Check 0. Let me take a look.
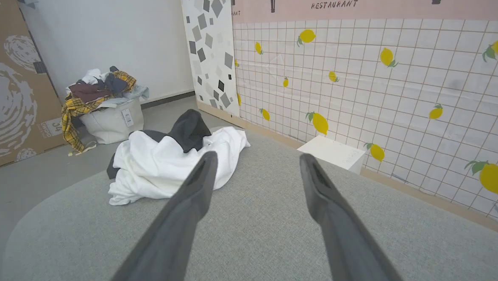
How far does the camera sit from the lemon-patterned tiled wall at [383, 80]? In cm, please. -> 70.7
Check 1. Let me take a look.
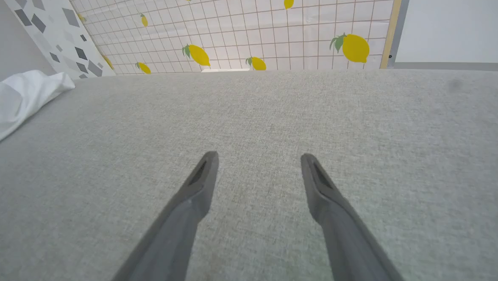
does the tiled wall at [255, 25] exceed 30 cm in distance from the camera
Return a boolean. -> True
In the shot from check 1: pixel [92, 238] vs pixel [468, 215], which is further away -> pixel [92, 238]
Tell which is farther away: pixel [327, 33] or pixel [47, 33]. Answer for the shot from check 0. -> pixel [47, 33]
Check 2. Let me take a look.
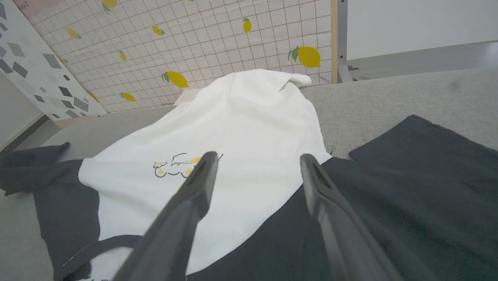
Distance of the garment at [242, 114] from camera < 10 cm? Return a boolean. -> False
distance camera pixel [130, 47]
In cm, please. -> 89.7
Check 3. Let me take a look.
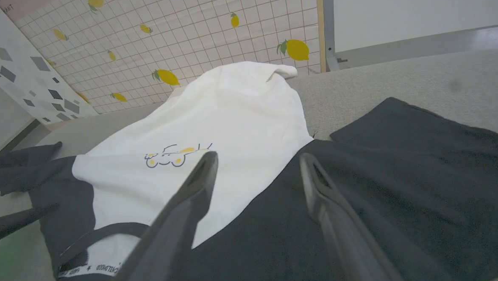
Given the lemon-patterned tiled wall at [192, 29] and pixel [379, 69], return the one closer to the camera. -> pixel [379, 69]
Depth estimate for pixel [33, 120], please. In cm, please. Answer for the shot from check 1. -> 29.6
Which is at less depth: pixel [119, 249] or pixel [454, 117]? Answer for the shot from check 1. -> pixel [119, 249]
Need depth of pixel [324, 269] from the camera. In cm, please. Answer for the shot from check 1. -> 9.0
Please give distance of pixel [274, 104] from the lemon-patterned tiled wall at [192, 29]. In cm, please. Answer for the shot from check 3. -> 67.5
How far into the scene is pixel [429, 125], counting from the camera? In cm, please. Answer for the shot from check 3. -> 19.5
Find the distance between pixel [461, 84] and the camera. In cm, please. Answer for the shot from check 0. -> 56.1
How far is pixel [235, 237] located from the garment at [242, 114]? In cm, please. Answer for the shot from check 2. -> 17.4
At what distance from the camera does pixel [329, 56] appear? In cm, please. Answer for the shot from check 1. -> 69.7
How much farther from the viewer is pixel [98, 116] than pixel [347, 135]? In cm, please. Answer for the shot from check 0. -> 38.8
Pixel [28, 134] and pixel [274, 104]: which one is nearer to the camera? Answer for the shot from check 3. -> pixel [274, 104]
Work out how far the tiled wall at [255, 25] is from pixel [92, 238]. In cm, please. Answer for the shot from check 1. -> 75.1
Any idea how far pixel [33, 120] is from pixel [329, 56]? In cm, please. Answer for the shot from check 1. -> 75.8
